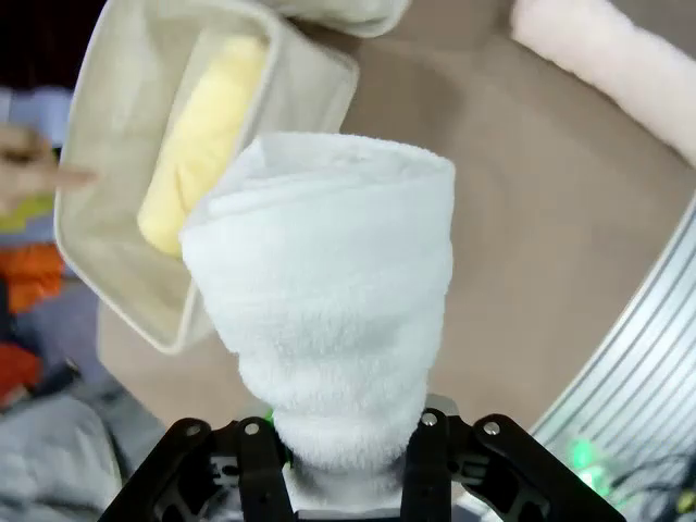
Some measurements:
the pale yellow towel located at column 201, row 141 camera range: 34 centimetres
depth to point column 566, row 352: 33 centimetres
point column 556, row 265 distance from lens: 32 centimetres
point column 625, row 361 depth from viewpoint: 43 centimetres
which farther point column 502, row 221 or point column 644, row 52: Point column 502, row 221
point column 655, row 459 depth estimate: 43 centimetres
point column 530, row 234 z-depth: 32 centimetres
3D dist the pale yellow towel located at column 201, row 141 to point column 502, row 221: 28 centimetres
